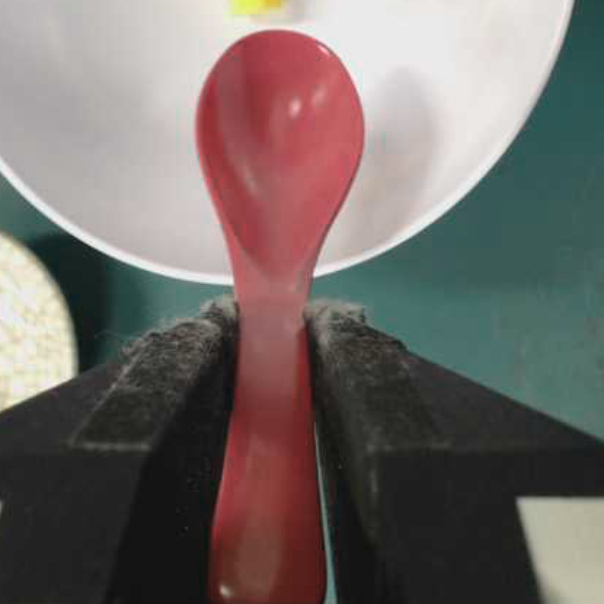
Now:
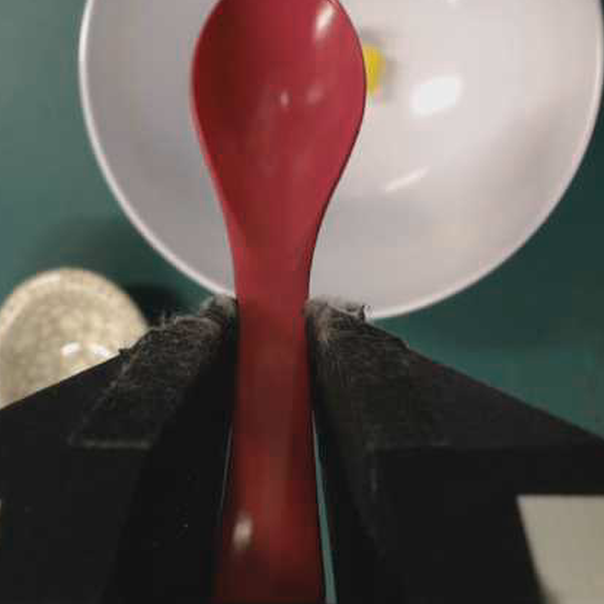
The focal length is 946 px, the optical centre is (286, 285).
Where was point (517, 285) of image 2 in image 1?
[499, 212]
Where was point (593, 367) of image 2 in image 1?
[595, 306]
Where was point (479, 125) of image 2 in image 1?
[437, 17]
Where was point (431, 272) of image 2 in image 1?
[373, 217]
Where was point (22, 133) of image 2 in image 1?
out of view
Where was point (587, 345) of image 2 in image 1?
[587, 280]
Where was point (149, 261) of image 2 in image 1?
hidden
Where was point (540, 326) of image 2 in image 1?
[529, 260]
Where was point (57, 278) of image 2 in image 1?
out of view
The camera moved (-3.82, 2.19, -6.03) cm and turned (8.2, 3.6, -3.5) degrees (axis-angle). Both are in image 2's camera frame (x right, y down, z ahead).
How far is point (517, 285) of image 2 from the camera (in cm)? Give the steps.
In image 1: (499, 212)
Lens distortion: small
Corrected for the turn = (499, 212) rotated by (-8.2, -3.6, 3.5) degrees = (437, 359)
Parallax in x = 437 - 517 = -80 px
Pixels from centre = 437 - 286 = 151 px
Depth = (focal length · move right - pixels from centre · move ahead) / parallax = (946 · (-3.82) - 151 · (-6.03)) / (-80) = (-3613.72 - (-910.53)) / (-80) = -2703.19 / (-80) = 33.8 cm
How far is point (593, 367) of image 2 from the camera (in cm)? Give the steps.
In image 1: (595, 306)
Lens distortion: small
Corrected for the turn = (595, 306) rotated by (-8.2, -3.6, 3.5) degrees = (528, 458)
Parallax in y = 458 - 367 = 91 px
Pixels from centre = 458 - 285 = 173 px
Depth = (focal length · move down - pixels from centre · move ahead) / parallax = (946 · 2.19 - 173 · (-6.03)) / 91 = (2071.74 - (-1043.19)) / 91 = 3114.93 / 91 = 34.2 cm
